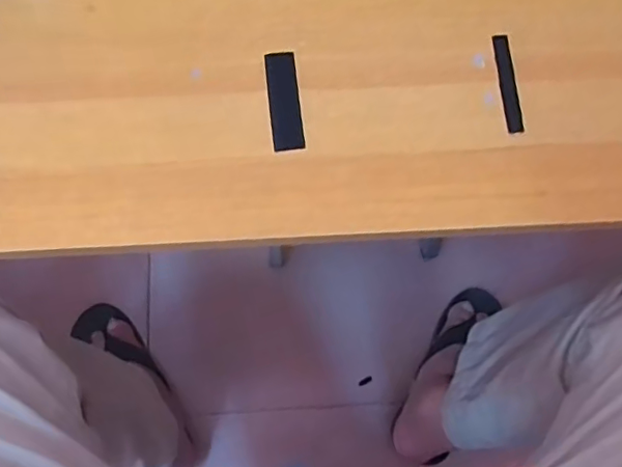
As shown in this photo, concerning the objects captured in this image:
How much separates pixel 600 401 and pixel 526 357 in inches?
4.87

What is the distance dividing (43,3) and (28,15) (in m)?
0.012

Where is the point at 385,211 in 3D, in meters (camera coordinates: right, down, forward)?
(0.043, -0.013, 0.343)

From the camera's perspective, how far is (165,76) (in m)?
0.368

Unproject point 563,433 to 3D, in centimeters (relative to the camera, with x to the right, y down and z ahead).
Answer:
(18.1, 14.3, 42.7)

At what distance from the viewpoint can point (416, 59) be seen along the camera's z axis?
0.381 metres

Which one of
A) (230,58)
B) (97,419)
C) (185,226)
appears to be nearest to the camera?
(185,226)

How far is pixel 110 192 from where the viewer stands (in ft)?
1.124

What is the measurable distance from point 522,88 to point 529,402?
0.298m

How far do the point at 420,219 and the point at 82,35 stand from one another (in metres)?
0.246

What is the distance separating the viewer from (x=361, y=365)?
0.818m

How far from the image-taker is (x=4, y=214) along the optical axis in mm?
326

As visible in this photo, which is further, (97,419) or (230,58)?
(97,419)

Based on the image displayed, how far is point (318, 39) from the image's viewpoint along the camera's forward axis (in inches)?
14.87

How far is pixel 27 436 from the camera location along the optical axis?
0.319 metres

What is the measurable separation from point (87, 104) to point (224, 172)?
9.9cm

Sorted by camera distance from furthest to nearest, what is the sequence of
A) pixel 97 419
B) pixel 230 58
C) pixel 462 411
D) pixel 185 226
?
pixel 462 411 > pixel 97 419 > pixel 230 58 > pixel 185 226

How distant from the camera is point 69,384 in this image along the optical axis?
38.1cm

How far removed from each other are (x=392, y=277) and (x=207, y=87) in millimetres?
543

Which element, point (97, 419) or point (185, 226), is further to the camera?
point (97, 419)

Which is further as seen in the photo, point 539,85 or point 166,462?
point 166,462

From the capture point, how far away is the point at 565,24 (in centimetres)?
39.2

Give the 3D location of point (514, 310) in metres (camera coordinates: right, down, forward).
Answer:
(0.223, 0.085, 0.649)
